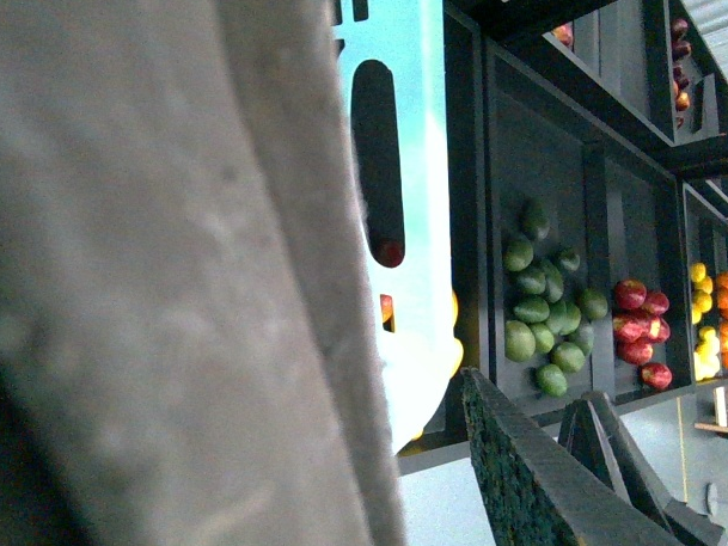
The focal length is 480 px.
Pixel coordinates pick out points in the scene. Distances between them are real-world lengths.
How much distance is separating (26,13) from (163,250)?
0.111 ft

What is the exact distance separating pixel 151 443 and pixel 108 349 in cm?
1.3

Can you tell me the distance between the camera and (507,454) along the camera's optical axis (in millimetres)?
77

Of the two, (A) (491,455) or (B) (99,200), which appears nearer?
(B) (99,200)

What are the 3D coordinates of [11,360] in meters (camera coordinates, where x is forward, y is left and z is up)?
(0.060, 0.045, -0.011)

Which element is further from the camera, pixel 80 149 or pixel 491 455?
pixel 491 455

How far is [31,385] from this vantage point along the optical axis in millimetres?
60

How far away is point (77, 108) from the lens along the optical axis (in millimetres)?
60

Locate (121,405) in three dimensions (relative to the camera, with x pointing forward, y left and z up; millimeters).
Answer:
(60, 31, -17)

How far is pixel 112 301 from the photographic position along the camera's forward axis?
0.061 m

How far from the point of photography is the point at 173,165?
0.218ft

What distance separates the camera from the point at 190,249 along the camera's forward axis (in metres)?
0.067

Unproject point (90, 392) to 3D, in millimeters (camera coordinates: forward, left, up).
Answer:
(59, 35, -15)

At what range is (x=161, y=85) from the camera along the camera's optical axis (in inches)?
2.61

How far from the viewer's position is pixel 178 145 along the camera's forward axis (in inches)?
2.64

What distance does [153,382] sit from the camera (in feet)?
0.203

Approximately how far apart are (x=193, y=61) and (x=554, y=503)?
0.264 ft

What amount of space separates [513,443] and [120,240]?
0.065m
